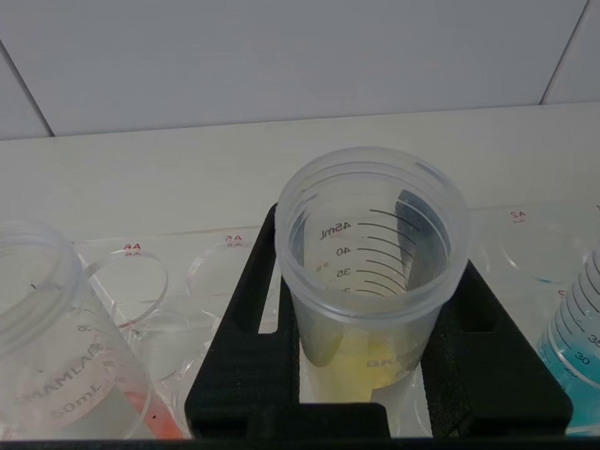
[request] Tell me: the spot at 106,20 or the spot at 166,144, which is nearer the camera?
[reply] The spot at 106,20.
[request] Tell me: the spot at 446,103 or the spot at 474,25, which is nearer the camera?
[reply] The spot at 474,25.
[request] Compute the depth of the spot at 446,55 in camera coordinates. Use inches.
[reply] ~11.2 inches.
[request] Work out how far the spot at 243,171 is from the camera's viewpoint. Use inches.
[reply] ~11.1 inches.
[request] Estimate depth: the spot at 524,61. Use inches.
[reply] ~11.4 inches.
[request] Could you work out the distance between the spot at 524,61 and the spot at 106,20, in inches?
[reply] ~11.5 inches.
